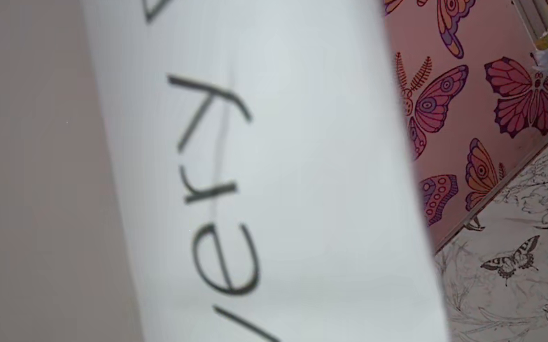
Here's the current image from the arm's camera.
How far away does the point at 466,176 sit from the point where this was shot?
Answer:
85.9 centimeters
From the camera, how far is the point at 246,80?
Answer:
6.2 centimeters
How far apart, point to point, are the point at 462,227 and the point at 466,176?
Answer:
10.7 centimeters
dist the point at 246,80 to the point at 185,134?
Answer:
1.3 centimeters
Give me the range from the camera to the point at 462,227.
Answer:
79.5 centimeters
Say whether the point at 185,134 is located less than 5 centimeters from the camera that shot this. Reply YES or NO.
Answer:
NO
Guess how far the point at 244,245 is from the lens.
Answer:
6.5 centimeters
